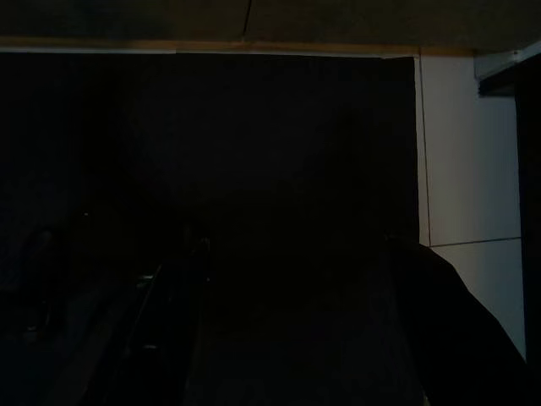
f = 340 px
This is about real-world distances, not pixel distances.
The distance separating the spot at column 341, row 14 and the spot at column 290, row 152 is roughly 26.3 cm.
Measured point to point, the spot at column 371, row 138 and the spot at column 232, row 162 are 29.9 cm apart.
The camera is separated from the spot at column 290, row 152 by 69.9 cm.
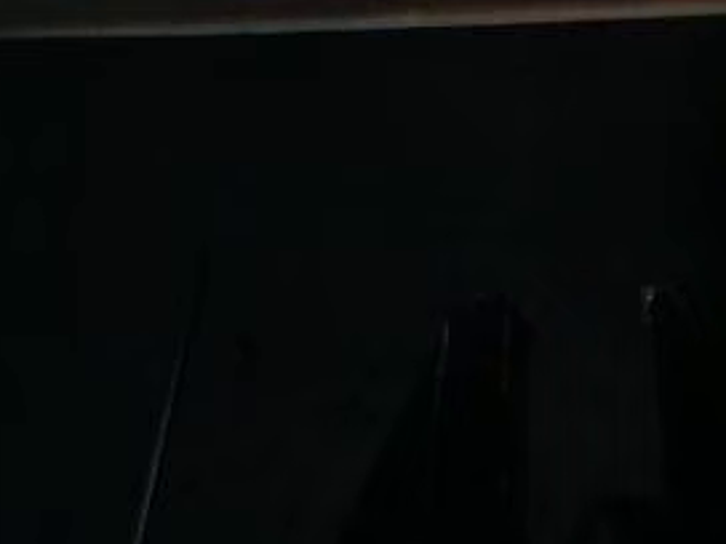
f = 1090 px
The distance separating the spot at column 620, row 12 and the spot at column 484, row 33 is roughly 9.3 cm.
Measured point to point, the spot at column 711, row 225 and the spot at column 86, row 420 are 41.7 cm apart.
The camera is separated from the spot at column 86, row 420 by 72.9 cm.
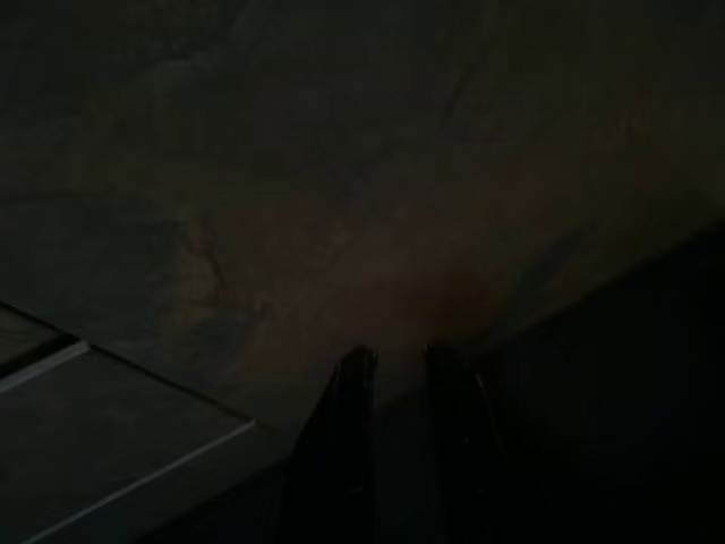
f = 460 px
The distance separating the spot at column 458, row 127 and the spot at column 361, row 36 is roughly 7.9 cm.
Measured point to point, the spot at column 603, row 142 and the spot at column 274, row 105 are 24.8 cm apart.
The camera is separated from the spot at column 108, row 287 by 18.9 cm.
